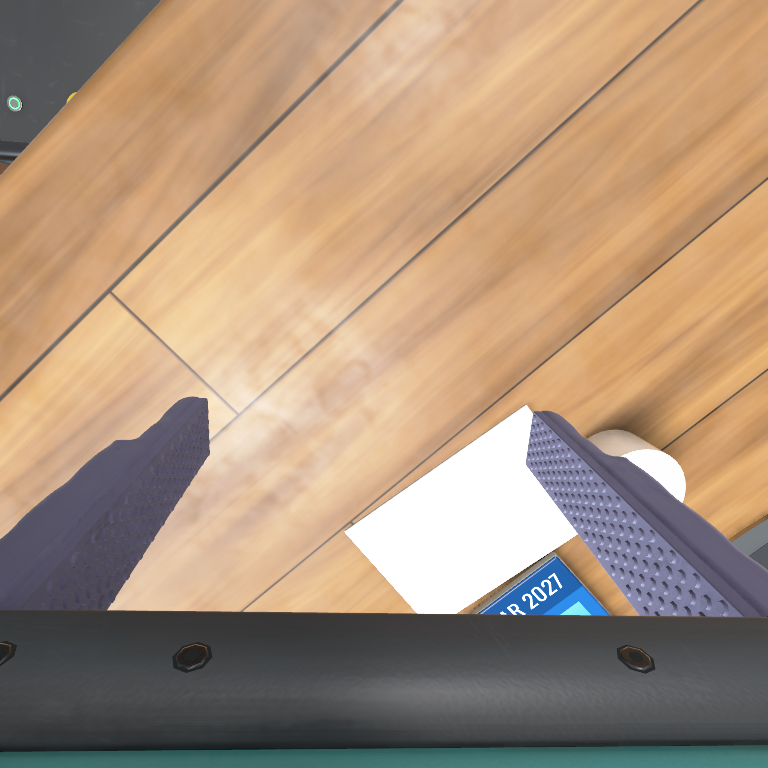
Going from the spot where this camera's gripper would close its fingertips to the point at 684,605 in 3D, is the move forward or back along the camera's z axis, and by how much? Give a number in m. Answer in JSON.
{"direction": "back", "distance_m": 0.095}

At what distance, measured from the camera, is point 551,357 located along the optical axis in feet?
1.43

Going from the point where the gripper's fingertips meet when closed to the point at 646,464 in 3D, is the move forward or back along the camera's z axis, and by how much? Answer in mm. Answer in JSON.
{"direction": "forward", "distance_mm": 205}

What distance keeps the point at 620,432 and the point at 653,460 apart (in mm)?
42

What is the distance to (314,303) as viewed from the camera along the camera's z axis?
413 millimetres

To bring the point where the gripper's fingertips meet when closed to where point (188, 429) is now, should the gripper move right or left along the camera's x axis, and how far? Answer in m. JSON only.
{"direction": "left", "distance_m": 0.062}

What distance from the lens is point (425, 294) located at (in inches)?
16.38

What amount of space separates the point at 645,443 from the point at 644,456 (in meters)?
0.02

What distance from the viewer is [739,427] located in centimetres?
46.6

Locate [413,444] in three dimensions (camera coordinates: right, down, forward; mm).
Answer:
(26, 53, 452)

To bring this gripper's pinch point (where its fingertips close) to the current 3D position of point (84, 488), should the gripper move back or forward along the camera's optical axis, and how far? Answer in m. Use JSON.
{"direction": "back", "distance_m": 0.082}

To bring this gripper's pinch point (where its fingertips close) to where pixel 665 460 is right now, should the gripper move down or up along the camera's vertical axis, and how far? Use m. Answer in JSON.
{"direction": "down", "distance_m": 0.042}

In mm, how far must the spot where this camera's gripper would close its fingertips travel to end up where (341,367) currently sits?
226

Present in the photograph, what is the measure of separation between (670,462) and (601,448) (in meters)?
0.05

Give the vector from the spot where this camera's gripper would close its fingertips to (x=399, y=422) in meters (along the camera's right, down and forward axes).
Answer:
(0.018, 0.014, 0.238)

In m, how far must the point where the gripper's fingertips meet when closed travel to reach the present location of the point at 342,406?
0.23

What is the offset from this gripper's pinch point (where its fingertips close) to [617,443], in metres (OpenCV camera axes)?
(0.199, 0.030, 0.221)

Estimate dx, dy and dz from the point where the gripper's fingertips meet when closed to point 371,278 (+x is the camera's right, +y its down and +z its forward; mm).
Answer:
(-5, -104, 203)

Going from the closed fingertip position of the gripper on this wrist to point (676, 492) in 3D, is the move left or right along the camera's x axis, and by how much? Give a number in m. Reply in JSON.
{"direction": "right", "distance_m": 0.245}

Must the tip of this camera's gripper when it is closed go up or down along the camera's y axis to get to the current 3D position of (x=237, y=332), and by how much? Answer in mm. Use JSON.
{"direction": "up", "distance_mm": 61}
